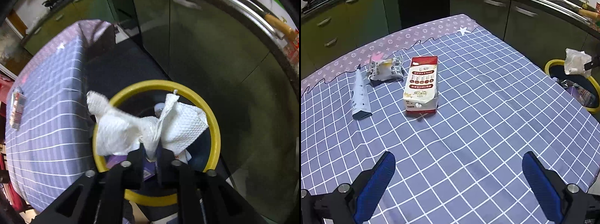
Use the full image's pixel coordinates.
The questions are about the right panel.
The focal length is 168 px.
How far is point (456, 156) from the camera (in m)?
0.227
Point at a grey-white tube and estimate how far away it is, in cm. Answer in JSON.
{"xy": [360, 98], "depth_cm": 26.1}
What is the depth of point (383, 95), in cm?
29.8
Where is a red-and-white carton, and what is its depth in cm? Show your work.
Location: (421, 87)
Edge pixels: (405, 84), (437, 84)
Span in pixels = 437 - 405 = 32 px
Physical span ≈ 5.3 cm
Depth = focal length * physical span / span in pixels = 168 * 5.3 / 32 = 27.8 cm
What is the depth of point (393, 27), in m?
1.454
